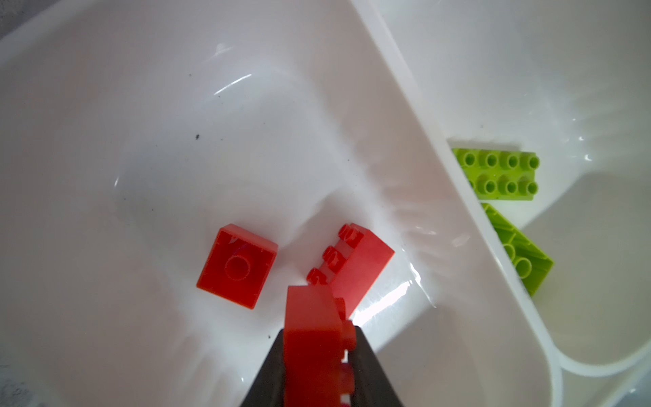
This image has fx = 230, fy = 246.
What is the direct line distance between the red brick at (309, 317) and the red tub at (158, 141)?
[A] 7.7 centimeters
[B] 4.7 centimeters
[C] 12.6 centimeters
[C]

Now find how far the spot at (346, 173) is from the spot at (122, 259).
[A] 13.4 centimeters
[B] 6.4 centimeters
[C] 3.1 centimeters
[A]

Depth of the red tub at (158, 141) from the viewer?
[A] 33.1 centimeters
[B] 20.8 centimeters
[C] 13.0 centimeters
[C]

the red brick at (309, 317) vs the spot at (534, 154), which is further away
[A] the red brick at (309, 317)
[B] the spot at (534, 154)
[B]

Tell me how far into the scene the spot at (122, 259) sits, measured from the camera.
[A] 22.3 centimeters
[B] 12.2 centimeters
[B]

